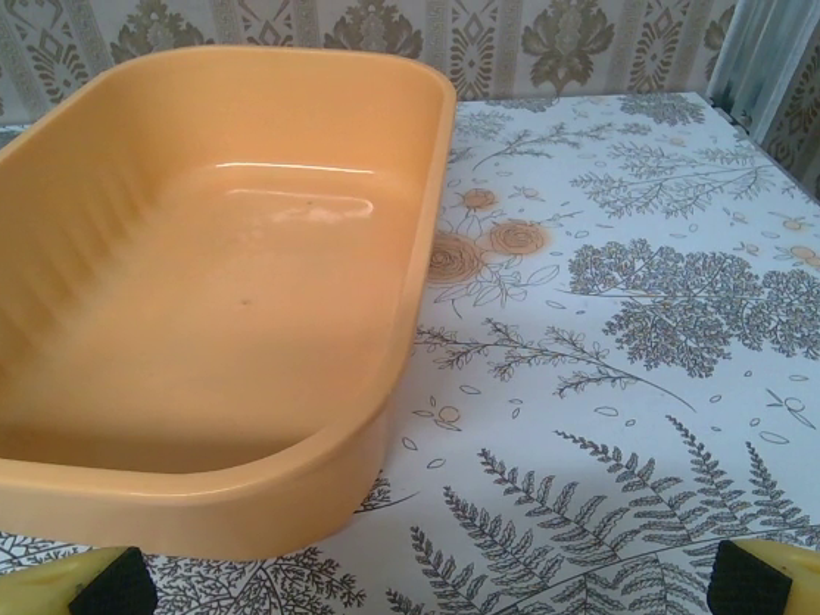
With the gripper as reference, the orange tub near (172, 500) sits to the left.
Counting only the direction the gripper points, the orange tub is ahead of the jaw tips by 2.6 cm.
